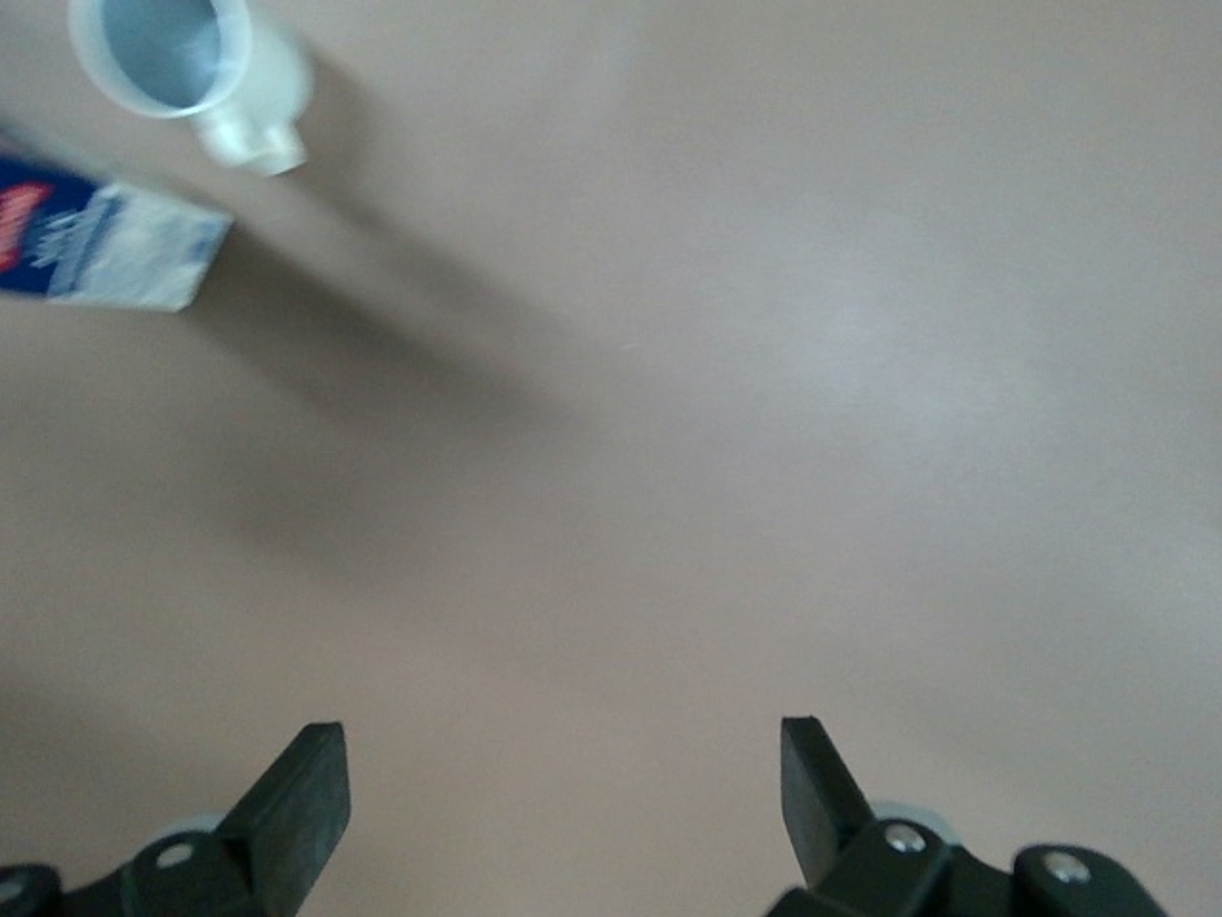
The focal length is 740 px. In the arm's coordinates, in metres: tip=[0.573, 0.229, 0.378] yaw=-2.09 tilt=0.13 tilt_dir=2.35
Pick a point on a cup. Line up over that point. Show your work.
Cup: pixel (243, 75)
Spot straight below the gripper: (612, 419)
Offset right in the image ≈ -0.198 m
Offset up in the image ≈ 0.211 m
Image right, in the arm's axes = (cos(yaw), sin(yaw)) = (cos(-2.09), sin(-2.09)) = (-0.496, -0.868)
Image up, in the arm's axes = (-sin(yaw), cos(yaw)) = (0.868, -0.496)
Move = offset right × image right + offset up × image up = -0.198 × (-0.496, -0.868) + 0.211 × (0.868, -0.496) = (0.281, 0.067) m
Target = tip + move = (0.573, 0.229) + (0.281, 0.067) = (0.854, 0.296) m
Length of the move = √(0.281² + 0.067²) = 0.289 m
Already lined up (within 0.02 m)? 0.289 ≥ 0.02, so no
